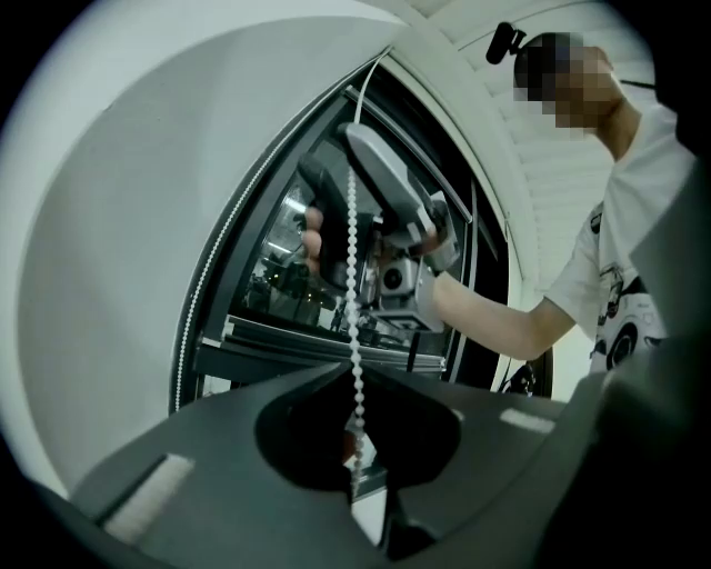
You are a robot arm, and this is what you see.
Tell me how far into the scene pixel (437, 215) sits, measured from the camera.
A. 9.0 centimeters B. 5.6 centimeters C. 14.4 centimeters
C

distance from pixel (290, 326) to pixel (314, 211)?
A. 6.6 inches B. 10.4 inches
B

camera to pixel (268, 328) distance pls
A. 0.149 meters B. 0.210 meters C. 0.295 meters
C

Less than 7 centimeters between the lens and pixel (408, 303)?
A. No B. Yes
A

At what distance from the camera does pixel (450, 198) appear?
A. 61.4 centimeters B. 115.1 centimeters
A

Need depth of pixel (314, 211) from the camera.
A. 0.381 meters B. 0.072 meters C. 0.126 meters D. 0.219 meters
C

